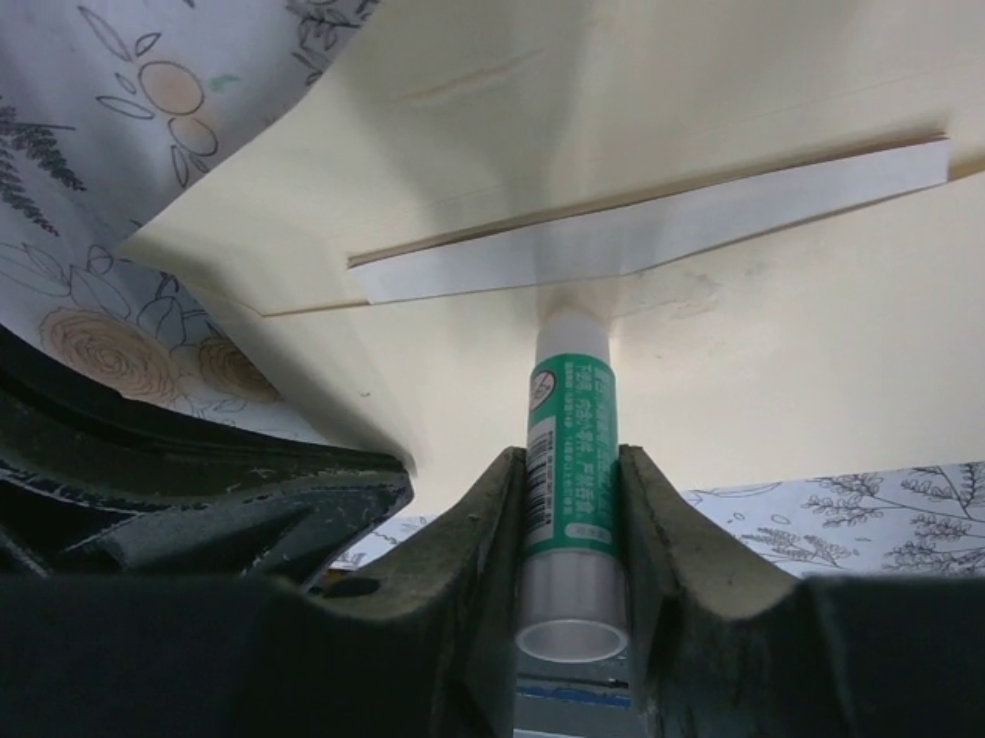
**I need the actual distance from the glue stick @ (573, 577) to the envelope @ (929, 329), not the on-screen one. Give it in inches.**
4.0 in

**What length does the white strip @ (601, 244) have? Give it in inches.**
5.1 in

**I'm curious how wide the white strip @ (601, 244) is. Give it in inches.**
0.6 in

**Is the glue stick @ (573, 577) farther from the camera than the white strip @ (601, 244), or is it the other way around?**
the white strip

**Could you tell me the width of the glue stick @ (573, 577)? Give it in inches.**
0.7 in

